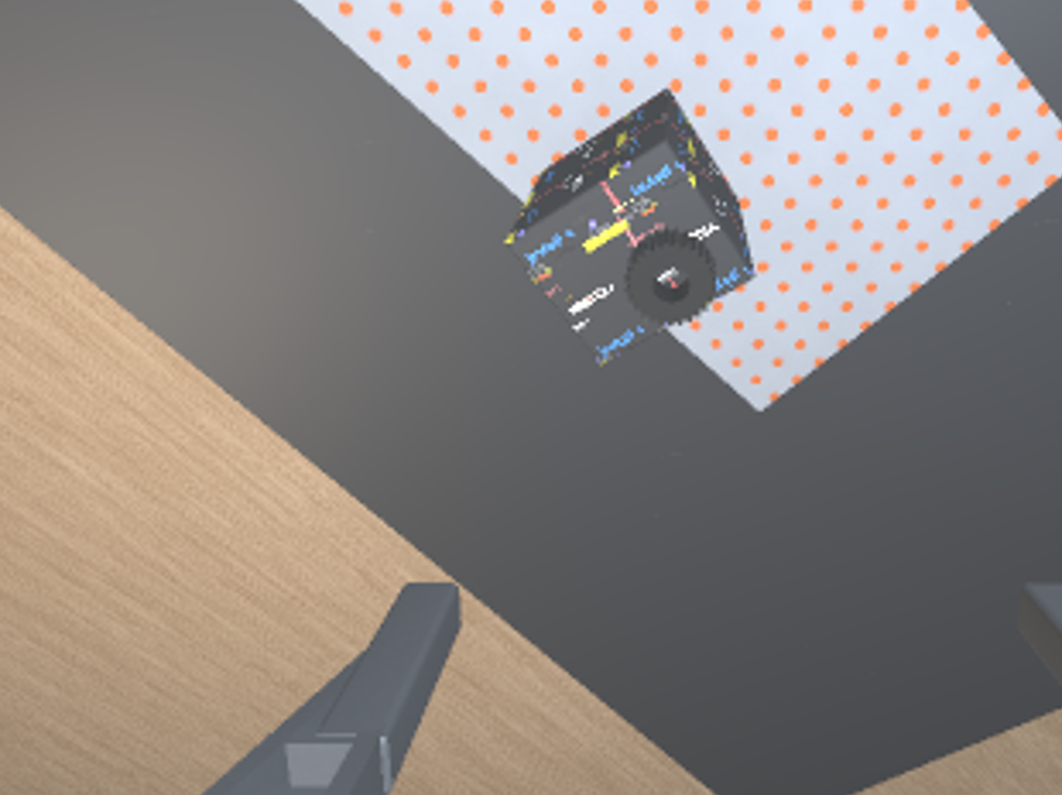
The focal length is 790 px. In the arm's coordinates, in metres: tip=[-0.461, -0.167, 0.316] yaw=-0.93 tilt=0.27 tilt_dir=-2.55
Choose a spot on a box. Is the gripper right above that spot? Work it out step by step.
Box: at (625, 214)
Where the gripper would land: (691, 102)
Error right in the image ≈ -0.027 m
Error up in the image ≈ -0.021 m
Image right, in the arm's axes = (cos(yaw), sin(yaw)) = (cos(-0.93), sin(-0.93)) = (0.598, -0.802)
Image up, in the arm's axes = (-sin(yaw), cos(yaw)) = (0.802, 0.598)
Move = error right · image right + error up · image up = -0.027 · (0.598, -0.802) + (-0.021) · (0.802, 0.598) = (-0.033, 0.009) m
Goal = tip + move = (-0.461, -0.167) + (-0.033, 0.009) = (-0.494, -0.158) m
Length of the move = √((-0.033)² + 0.009²) = 0.034 m
Lined up (within 0.02 m)? 0.034 ≥ 0.02, so no
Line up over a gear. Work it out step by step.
Gear: at (659, 292)
Where the gripper would land: (691, 102)
Error right in the image ≈ -0.014 m
Error up in the image ≈ -0.049 m
Image right, in the arm's axes = (cos(yaw), sin(yaw)) = (cos(-0.93), sin(-0.93)) = (0.598, -0.802)
Image up, in the arm's axes = (-sin(yaw), cos(yaw)) = (0.802, 0.598)
Move = error right · image right + error up · image up = -0.014 · (0.598, -0.802) + (-0.049) · (0.802, 0.598) = (-0.048, -0.018) m
Goal = tip + move = (-0.461, -0.167) + (-0.048, -0.018) = (-0.509, -0.185) m
Length of the move = √((-0.048)² + (-0.018)²) = 0.051 m
Already lined up (within 0.02 m)? 0.051 ≥ 0.02, so no
